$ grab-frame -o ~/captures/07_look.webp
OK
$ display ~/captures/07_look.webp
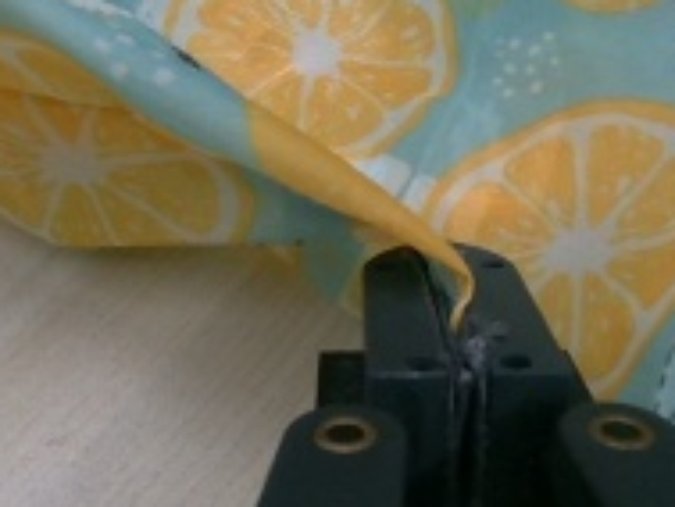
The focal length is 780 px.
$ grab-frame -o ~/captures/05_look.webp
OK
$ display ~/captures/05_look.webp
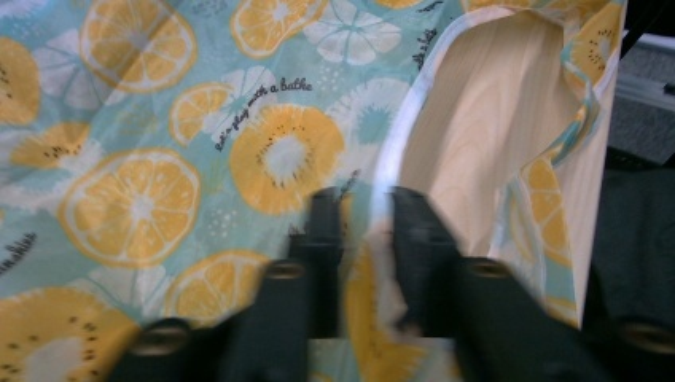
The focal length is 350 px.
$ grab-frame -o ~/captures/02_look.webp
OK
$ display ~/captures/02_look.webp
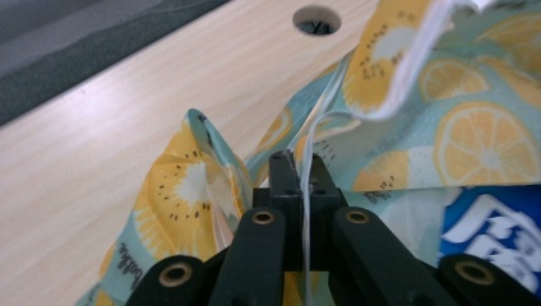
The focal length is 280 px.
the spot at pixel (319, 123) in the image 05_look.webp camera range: 5.5 inches
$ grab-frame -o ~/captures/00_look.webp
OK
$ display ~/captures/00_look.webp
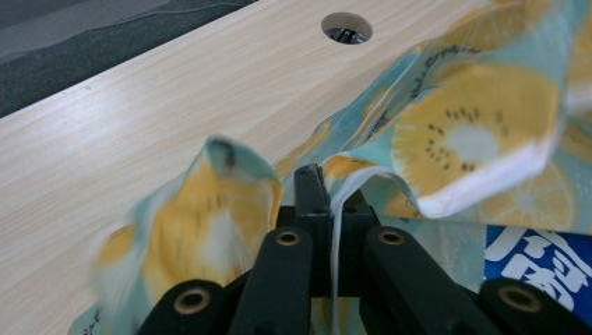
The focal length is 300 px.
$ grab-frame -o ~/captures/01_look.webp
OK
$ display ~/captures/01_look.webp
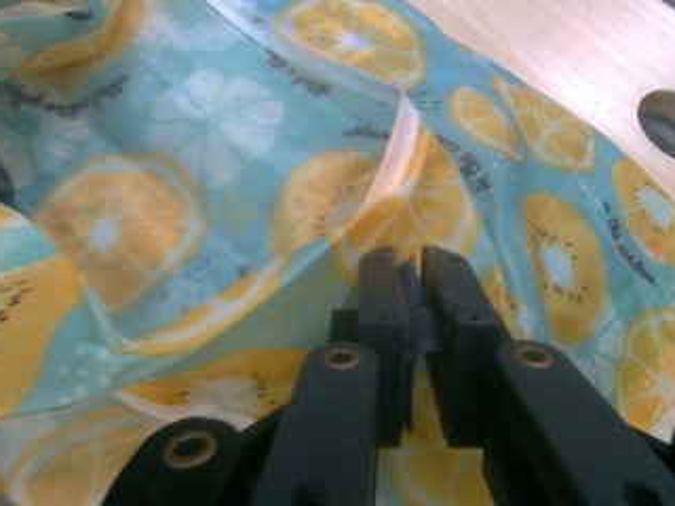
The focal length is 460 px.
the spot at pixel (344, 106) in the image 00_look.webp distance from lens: 9.5 inches
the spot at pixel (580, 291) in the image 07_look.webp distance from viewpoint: 5.3 inches
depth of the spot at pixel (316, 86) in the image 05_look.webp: 6.0 inches
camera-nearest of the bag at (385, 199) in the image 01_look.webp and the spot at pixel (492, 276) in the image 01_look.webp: the bag at (385, 199) in the image 01_look.webp
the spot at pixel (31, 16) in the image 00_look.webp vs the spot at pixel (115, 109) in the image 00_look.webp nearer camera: the spot at pixel (115, 109) in the image 00_look.webp
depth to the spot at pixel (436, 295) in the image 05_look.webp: 3.0 inches
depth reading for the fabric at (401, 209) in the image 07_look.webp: 4.0 inches
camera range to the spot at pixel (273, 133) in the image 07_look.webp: 3.9 inches
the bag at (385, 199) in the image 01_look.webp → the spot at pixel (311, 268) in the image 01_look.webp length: 0.9 inches
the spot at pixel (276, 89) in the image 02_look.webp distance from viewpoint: 9.4 inches
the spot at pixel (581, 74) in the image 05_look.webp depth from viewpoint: 7.2 inches
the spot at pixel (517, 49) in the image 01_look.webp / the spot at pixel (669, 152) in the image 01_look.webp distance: 3.9 inches
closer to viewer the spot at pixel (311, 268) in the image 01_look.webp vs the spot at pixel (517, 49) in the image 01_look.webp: the spot at pixel (311, 268) in the image 01_look.webp
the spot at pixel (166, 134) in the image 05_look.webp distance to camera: 6.3 inches
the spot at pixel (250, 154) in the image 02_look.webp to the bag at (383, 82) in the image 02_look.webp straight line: 4.8 inches
